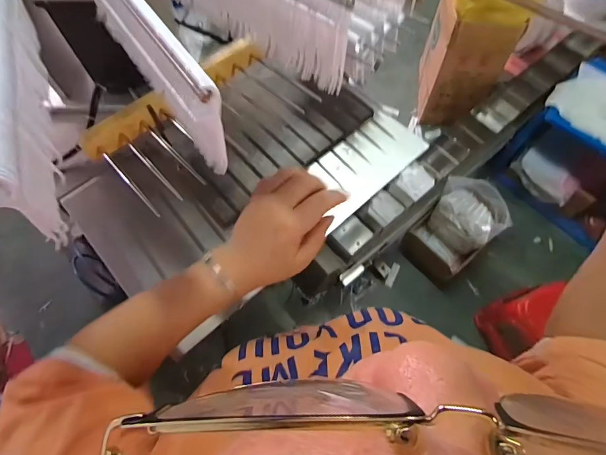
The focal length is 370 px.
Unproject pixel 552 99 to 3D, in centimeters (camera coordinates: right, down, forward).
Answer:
(103.3, -52.7, 151.6)

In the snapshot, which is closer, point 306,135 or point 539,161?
point 306,135

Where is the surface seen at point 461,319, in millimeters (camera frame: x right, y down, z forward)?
(635, 368, 1471)

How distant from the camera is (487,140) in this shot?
136.4 centimetres

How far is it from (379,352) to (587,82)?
1.644 metres

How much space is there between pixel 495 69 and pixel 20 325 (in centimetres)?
217.3

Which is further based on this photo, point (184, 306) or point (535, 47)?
point (535, 47)

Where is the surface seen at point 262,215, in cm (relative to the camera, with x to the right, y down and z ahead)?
(-3.5, -1.0, 32.1)

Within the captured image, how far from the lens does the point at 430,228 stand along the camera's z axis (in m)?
1.569

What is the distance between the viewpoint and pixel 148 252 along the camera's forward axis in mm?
486

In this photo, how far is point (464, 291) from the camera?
1493 millimetres

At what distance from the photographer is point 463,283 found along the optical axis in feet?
4.948

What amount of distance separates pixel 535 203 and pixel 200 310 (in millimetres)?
1608

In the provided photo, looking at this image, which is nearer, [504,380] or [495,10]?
[504,380]

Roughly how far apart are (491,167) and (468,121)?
0.358 metres

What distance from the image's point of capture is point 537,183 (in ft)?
4.927

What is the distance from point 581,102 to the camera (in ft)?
4.678

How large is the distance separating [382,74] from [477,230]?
46.59 inches

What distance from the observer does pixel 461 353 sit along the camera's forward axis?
12.21 inches

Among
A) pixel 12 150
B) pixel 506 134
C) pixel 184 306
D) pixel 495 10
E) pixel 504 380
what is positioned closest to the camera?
pixel 12 150

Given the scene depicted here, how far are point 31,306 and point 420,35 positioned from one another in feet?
7.140

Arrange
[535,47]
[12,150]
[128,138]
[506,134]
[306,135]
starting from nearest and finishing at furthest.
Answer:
[12,150] < [128,138] < [306,135] < [506,134] < [535,47]

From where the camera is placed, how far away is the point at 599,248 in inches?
14.50
